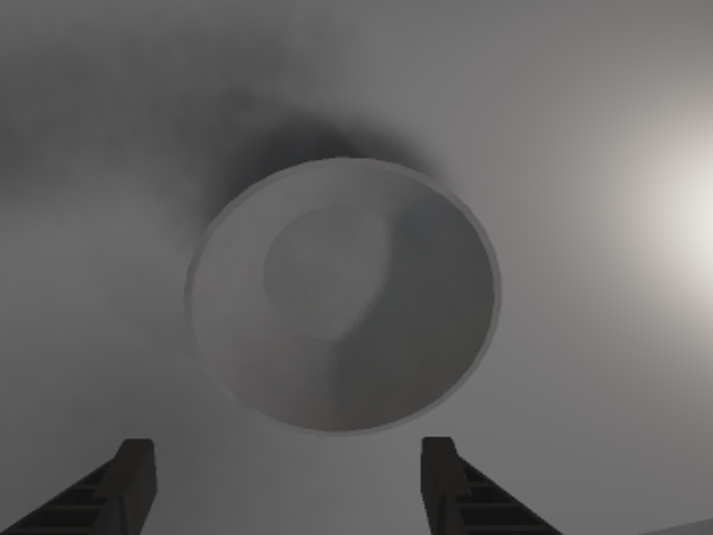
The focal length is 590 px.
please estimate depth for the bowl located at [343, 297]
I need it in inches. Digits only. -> 10.4
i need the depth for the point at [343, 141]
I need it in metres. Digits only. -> 0.237
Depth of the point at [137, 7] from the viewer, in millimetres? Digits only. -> 206
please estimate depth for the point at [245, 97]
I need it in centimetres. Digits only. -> 22.5
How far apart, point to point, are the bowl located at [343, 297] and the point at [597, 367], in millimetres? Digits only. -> 132
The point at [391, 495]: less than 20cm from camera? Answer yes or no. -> No
